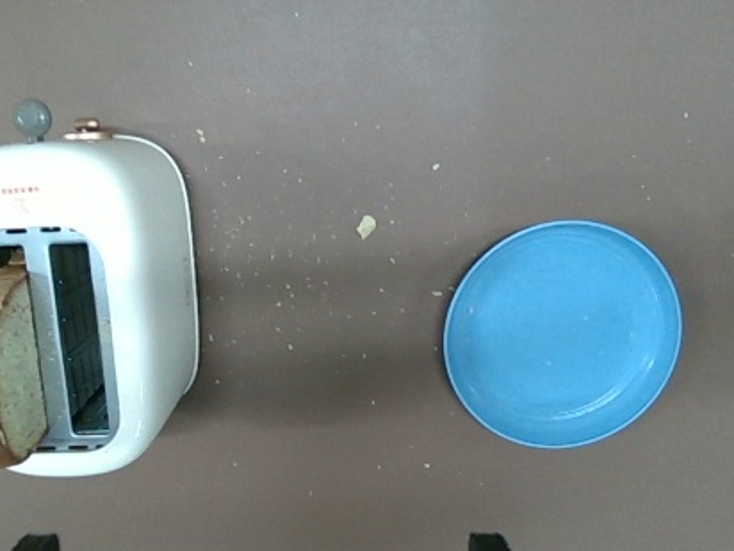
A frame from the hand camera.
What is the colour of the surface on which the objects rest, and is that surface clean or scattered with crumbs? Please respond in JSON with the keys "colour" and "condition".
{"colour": "greyish brown", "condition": "scattered with crumbs"}

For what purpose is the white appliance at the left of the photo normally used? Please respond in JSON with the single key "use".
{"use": "toasting slices of bread"}

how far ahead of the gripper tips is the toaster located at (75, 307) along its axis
Along the tool axis, the toaster located at (75, 307) sits beyond the tool tip by 0.313m.

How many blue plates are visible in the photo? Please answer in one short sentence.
There is one blue plate visible.

